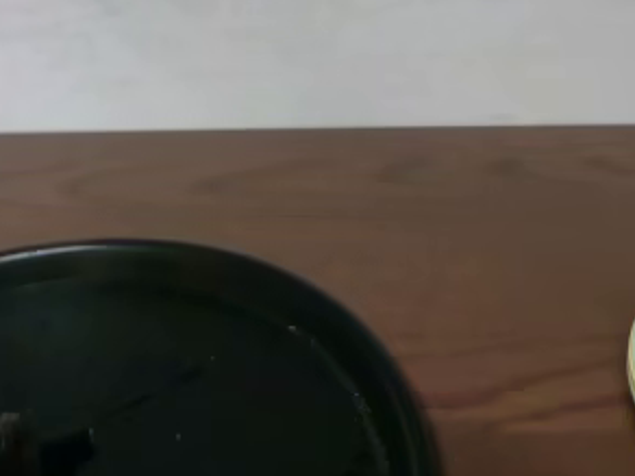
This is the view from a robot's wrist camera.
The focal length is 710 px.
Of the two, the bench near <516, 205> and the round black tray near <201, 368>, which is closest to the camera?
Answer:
The round black tray
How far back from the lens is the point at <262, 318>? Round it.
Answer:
16 in
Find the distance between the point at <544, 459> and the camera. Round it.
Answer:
12 in
